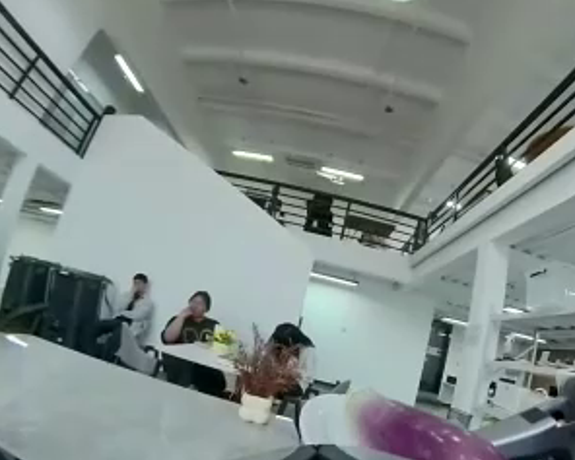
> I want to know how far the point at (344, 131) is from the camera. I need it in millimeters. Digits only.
7112
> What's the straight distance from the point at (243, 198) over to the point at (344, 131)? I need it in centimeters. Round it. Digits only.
423
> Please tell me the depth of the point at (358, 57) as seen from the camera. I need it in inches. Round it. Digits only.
213
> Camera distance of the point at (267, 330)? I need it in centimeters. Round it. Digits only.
334
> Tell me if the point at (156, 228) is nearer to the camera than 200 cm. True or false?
false
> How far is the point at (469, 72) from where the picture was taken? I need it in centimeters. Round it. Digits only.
453
